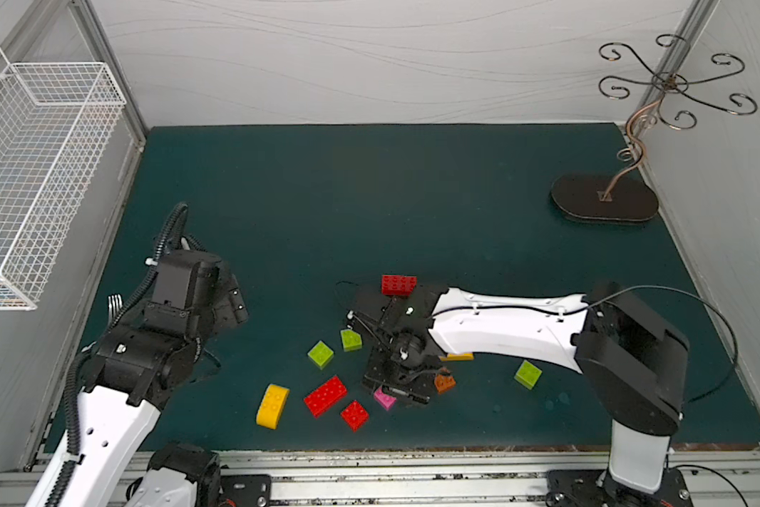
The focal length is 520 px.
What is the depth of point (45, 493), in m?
0.428
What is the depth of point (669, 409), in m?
0.471
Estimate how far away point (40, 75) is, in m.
0.787
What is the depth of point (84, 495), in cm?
42.8
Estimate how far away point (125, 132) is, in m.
1.232
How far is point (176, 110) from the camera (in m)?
1.214
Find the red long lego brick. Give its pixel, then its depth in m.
(322, 400), 0.826 m
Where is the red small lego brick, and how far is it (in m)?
(355, 415), 0.813 m
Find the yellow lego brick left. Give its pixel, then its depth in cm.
(275, 397), 83.2 cm
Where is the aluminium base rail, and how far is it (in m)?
(335, 493), 0.766 m
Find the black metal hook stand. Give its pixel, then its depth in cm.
(586, 196), 110.0 cm
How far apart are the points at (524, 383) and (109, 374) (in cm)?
63.5
